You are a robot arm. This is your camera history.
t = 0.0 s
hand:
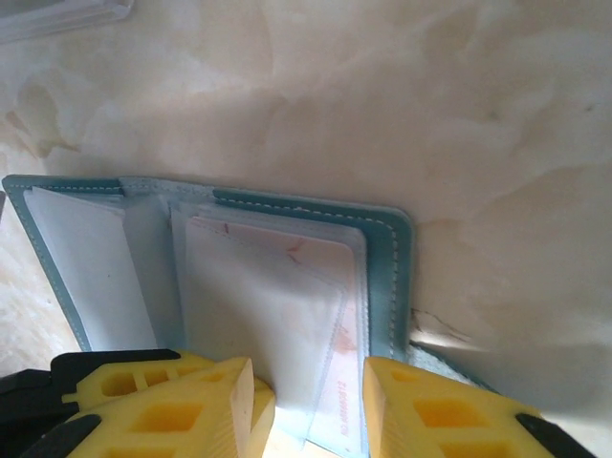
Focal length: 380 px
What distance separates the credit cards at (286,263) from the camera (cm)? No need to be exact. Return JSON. {"value_cm": 10}
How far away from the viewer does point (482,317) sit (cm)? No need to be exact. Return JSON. {"value_cm": 9}
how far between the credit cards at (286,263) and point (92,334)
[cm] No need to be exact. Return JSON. {"value_cm": 11}
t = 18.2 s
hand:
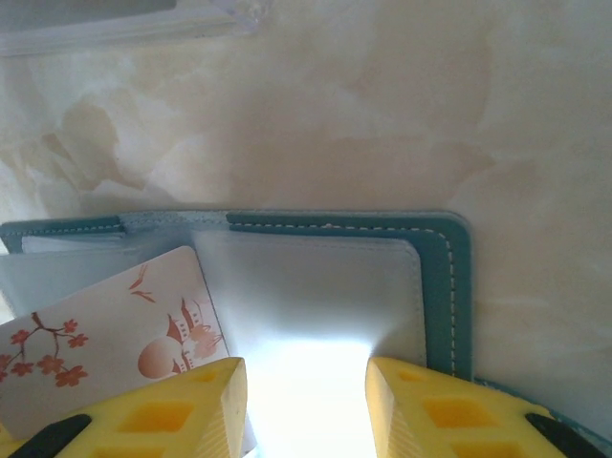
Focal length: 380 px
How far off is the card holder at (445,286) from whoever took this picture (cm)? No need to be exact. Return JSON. {"value_cm": 8}
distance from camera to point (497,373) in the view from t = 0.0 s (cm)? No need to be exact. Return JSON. {"value_cm": 9}
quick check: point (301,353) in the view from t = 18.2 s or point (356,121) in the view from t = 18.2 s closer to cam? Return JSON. {"value": "point (356,121) in the view from t = 18.2 s"}
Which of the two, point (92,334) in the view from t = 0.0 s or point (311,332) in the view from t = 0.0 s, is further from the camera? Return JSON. {"value": "point (92,334) in the view from t = 0.0 s"}
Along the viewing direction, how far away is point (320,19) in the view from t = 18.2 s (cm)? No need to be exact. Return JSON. {"value_cm": 7}
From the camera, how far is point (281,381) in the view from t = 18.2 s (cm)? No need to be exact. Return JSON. {"value_cm": 11}
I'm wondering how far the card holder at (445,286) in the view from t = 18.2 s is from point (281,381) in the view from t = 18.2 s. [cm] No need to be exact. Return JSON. {"value_cm": 6}
